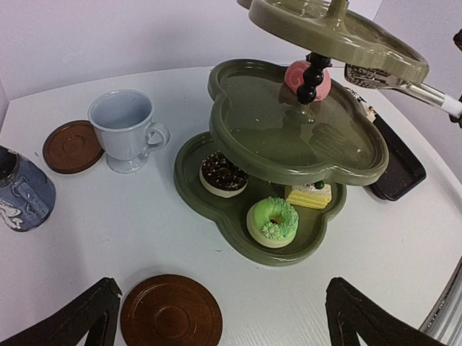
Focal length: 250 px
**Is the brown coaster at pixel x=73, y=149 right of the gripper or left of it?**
Left.

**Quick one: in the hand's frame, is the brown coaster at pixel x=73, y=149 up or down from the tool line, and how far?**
The TCP, moving up or down in gripper coordinates to center on the brown coaster at pixel x=73, y=149, needs to go 3 centimetres down.

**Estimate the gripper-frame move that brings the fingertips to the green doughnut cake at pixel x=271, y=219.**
Move the gripper 6 centimetres to the right, 11 centimetres down and 19 centimetres forward.

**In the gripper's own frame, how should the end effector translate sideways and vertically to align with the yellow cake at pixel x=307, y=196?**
To line the gripper up with the yellow cake at pixel x=307, y=196 in its own frame, it should move 12 centimetres to the right and 9 centimetres down.

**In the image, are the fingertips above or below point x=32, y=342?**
In the image, the fingertips are above point x=32, y=342.

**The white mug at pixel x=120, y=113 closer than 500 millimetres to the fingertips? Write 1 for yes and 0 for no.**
1

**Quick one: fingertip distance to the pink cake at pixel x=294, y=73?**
roughly 29 centimetres

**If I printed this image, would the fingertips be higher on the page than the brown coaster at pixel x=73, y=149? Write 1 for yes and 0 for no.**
0.

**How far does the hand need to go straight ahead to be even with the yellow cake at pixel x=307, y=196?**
23 centimetres along the approach axis.

